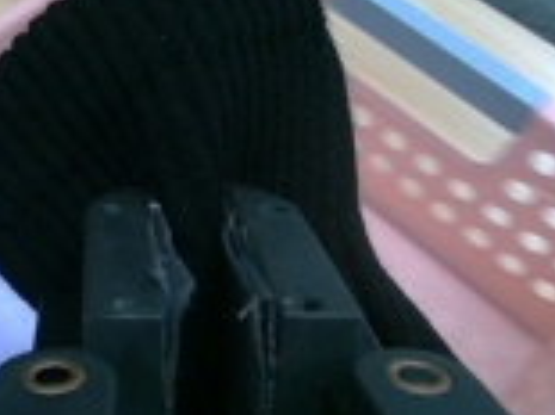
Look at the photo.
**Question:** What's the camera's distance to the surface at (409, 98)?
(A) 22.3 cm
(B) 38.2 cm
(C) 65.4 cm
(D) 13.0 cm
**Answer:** B

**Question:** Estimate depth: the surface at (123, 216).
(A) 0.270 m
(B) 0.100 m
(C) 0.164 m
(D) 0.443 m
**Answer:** B

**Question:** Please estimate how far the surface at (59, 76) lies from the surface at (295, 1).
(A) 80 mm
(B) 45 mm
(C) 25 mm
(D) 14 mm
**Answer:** B

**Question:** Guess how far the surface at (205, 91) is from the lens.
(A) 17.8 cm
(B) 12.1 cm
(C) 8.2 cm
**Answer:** B

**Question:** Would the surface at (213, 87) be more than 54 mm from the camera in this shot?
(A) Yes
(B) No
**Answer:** A

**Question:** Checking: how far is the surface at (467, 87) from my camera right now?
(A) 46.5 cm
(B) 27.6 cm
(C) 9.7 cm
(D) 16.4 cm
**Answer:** B

